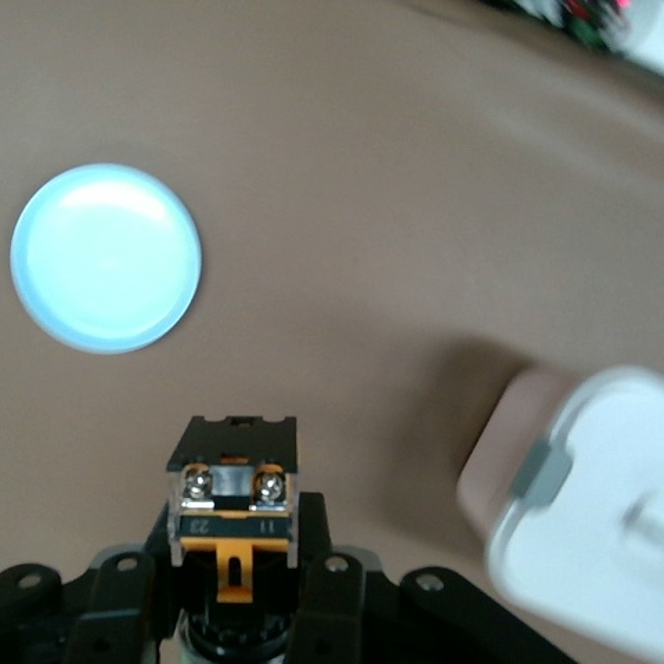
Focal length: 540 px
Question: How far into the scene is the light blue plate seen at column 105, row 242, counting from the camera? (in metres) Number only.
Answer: 0.551

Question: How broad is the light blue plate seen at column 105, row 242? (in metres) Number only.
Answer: 0.188

